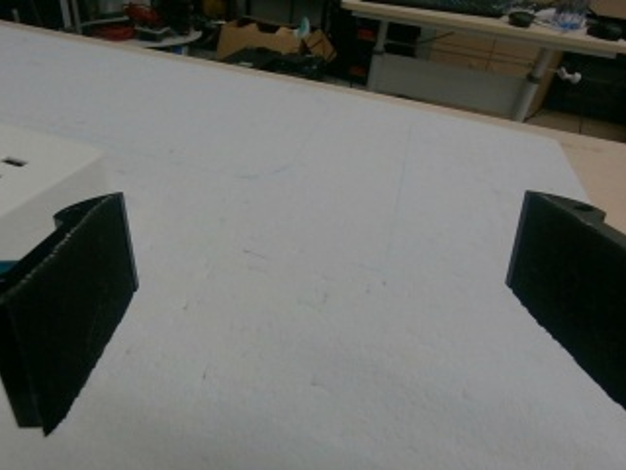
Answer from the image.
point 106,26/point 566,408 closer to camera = Point 566,408
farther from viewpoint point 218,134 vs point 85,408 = Point 218,134
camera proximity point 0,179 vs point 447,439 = Point 447,439
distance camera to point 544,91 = 87.7 inches
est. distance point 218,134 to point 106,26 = 103.3 inches
